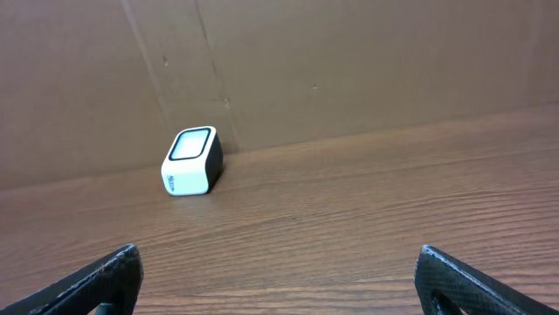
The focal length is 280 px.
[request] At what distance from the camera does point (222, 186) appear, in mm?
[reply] Maybe 527 millimetres.
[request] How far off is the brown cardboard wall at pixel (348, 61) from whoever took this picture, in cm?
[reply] Looks like 55.4 centimetres.
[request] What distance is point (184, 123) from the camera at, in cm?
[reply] About 64.6 centimetres.
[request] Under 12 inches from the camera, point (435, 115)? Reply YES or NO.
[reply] NO
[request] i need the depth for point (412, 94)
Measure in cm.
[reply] Maybe 57.0 centimetres.
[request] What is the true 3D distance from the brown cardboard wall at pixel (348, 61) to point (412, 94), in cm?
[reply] My estimate is 14.7 centimetres.
